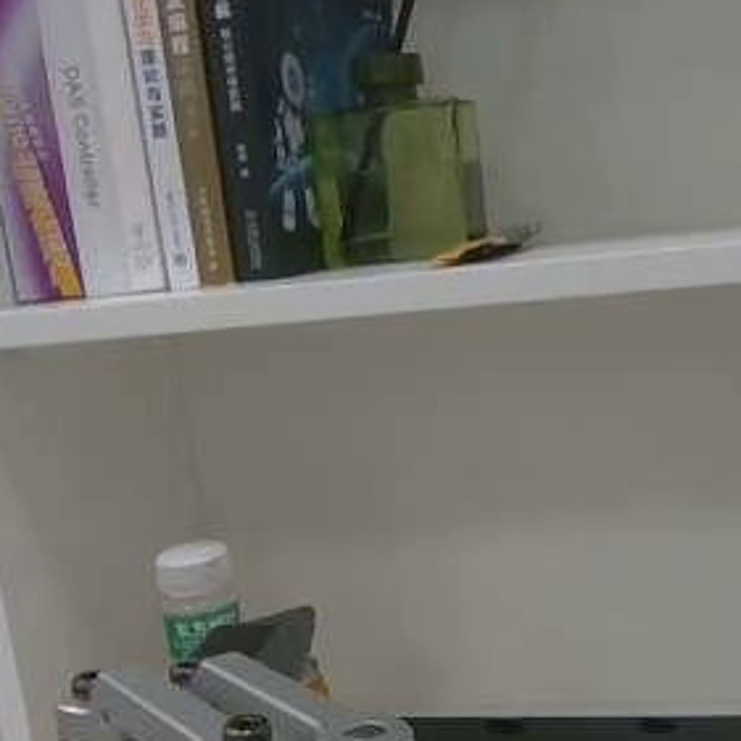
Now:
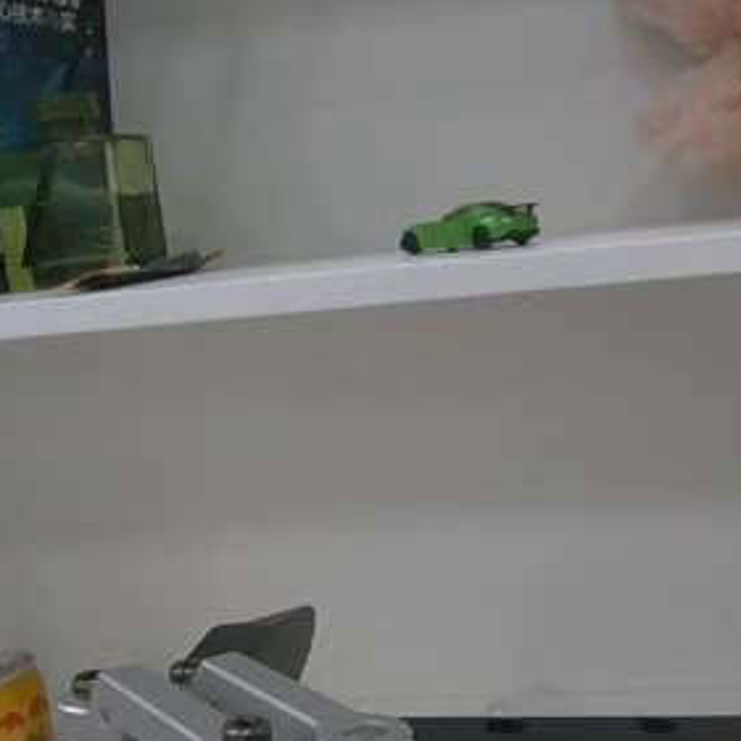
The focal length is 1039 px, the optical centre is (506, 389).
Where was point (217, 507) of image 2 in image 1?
[486, 502]
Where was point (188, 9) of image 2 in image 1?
out of view
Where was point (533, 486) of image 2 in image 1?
out of view
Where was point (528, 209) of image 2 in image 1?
out of view
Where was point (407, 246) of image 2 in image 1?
out of view
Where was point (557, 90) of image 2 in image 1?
out of view
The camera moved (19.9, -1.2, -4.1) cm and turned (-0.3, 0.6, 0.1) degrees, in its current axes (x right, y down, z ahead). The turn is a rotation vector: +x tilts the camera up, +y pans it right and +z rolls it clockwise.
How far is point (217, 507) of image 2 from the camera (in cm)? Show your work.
Match in image 1: (486, 502)
Lens distortion: small
Without the rotation = (486, 502) rotated by (0.3, -0.6, -0.1) degrees = (475, 497)
Shift in x = 475 - 217 = 258 px
Pixels from centre = 475 - 506 = -31 px
Depth = (focal length * move right - pixels from centre * move ahead) / shift = (1039 * 19.9 - (-31) * (-4.1)) / 258 = (20676.1 - 127.1) / 258 = 20549 / 258 = 79.6 cm
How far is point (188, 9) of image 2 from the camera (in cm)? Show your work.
Match in image 1: out of view, so can't triangulate
Depth by eye: about 71.9 cm
